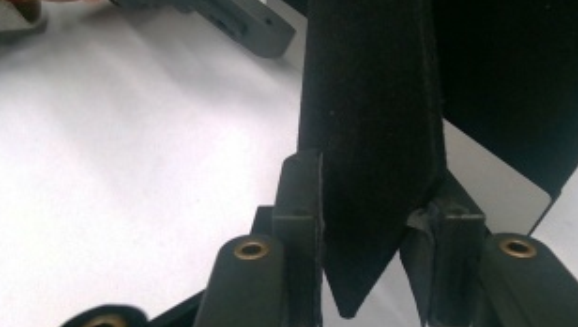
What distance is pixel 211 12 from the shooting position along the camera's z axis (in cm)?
17.9

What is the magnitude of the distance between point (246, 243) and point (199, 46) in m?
0.189

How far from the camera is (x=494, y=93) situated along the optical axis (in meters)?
0.111

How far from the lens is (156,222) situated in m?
0.176

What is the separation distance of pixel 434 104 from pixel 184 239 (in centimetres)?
12.5

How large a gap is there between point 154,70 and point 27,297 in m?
0.126

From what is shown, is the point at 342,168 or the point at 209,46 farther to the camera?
the point at 209,46

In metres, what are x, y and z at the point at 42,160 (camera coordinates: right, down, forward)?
(-0.124, -0.002, 0.216)

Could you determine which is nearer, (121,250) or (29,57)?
(121,250)

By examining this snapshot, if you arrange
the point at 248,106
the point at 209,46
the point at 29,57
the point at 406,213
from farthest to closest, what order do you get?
the point at 29,57
the point at 209,46
the point at 248,106
the point at 406,213

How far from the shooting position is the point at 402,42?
2.92 inches

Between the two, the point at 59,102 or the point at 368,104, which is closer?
the point at 368,104

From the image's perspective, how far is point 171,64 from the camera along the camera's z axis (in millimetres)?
234

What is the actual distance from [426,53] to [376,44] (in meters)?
0.012

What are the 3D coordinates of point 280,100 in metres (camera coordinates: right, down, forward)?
(-0.004, -0.030, 0.197)

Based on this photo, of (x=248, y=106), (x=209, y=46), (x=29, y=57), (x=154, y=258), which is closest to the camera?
(x=154, y=258)

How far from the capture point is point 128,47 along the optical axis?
0.253 metres

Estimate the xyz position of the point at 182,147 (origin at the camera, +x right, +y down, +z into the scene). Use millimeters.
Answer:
(-49, -8, 196)

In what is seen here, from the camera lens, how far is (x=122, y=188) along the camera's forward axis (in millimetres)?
191

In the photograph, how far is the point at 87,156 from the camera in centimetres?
20.9

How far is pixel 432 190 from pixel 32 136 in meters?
0.226

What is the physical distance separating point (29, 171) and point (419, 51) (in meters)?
0.210

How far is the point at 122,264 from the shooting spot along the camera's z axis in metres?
0.169
